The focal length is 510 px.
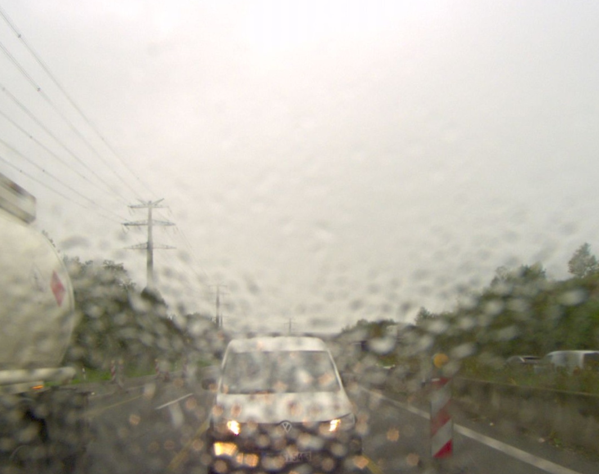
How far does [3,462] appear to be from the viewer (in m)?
3.60

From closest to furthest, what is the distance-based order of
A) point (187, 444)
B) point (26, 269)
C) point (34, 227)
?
point (26, 269) → point (34, 227) → point (187, 444)

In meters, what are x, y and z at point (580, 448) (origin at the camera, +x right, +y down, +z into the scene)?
(4.10, 3.13, 7.41)

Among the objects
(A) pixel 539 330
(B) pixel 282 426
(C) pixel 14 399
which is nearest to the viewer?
(C) pixel 14 399

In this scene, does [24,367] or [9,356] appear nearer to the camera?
[9,356]

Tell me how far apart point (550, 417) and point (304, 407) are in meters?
5.02

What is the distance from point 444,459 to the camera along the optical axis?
238 inches

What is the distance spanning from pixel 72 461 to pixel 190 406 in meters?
11.3

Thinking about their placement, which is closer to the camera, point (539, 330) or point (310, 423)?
point (310, 423)

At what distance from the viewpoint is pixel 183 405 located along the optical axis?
16.0 metres

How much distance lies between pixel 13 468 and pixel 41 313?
60.4 inches

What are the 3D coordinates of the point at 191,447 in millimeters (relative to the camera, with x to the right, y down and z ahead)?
(-1990, 3783, 8523)

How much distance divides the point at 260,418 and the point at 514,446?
517 centimetres

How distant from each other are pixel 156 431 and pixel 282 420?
6.17 meters

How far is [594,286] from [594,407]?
6986cm

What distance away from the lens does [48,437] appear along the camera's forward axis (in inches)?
176

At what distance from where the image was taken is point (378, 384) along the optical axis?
74.4 ft

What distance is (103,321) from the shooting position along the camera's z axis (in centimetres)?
4937

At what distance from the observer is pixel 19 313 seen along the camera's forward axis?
14.3 ft

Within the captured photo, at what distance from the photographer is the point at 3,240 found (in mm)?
4652

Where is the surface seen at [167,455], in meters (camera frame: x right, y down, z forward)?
(-2.23, 3.60, 7.78)

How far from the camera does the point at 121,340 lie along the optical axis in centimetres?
5166

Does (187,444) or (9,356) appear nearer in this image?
(9,356)
